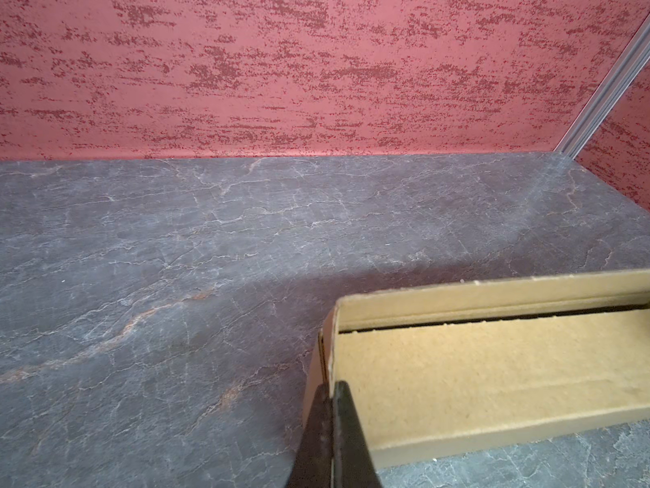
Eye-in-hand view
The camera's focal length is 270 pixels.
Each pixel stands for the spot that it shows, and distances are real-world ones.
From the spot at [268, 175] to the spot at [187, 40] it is 18.9 centimeters.
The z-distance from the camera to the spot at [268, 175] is 43.3 centimeters.
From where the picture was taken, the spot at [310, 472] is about 6.1 centimeters away.
